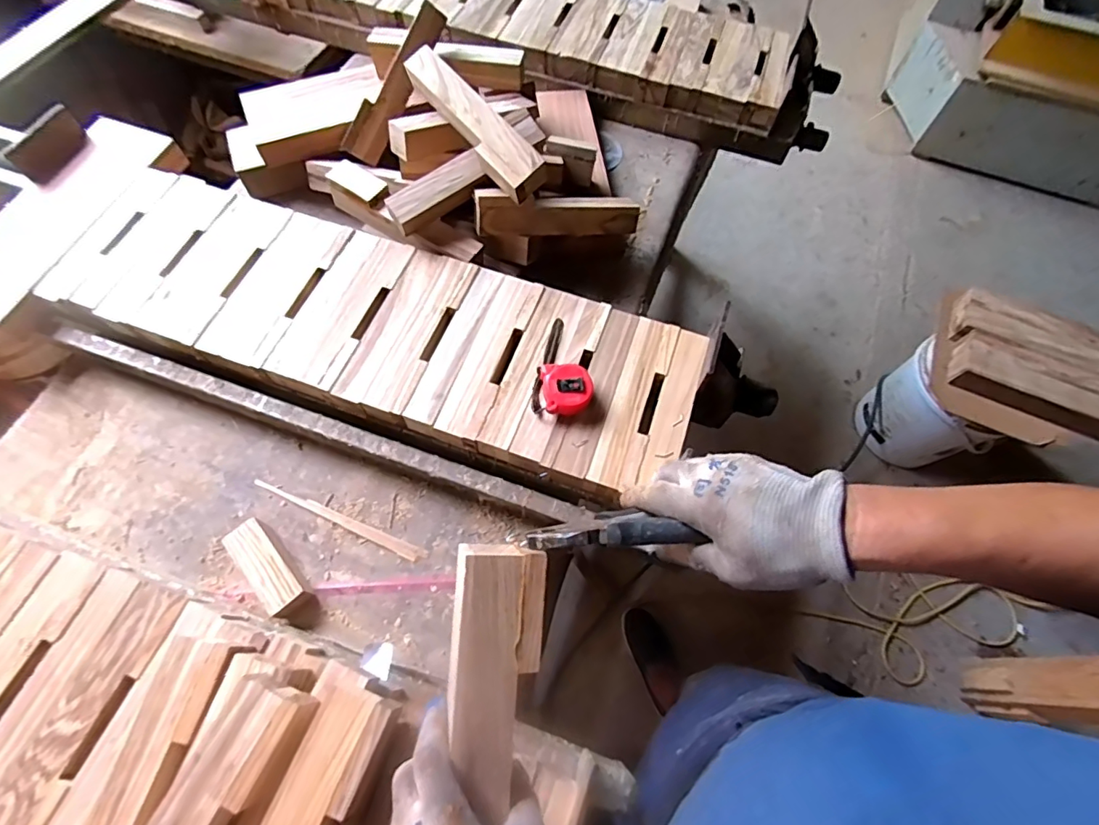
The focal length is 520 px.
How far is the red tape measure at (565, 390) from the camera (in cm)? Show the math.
Edges: (539, 390), (593, 390)
Real size ≈ 6.8 cm
Size in pixels = 593 - 539 = 54 px
Depth = focal length * real size / size in pixels = 520 * 6.8 / 54 = 65.5 cm
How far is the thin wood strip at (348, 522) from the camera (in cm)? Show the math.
Edges: (254, 483), (423, 558)
Real size ≈ 24.3 cm
Size in pixels = sqrt((423 - 254)^2 + (558 - 483)^2) = 185 px
Depth = focal length * real size / size in pixels = 520 * 24.3 / 185 = 68.3 cm
